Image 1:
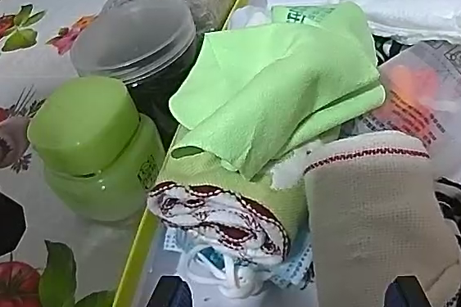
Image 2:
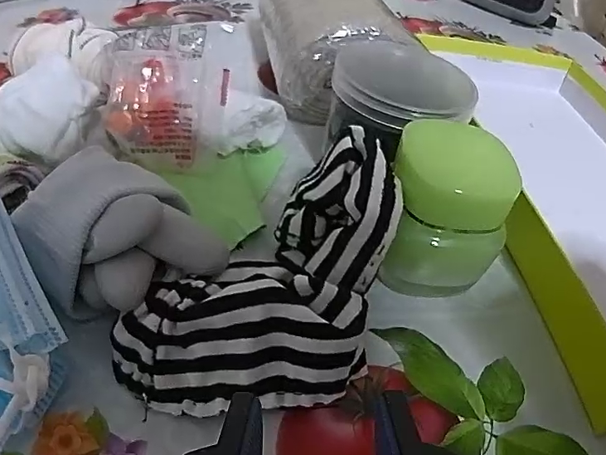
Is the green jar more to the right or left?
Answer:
Right
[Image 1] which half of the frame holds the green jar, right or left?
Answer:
Left
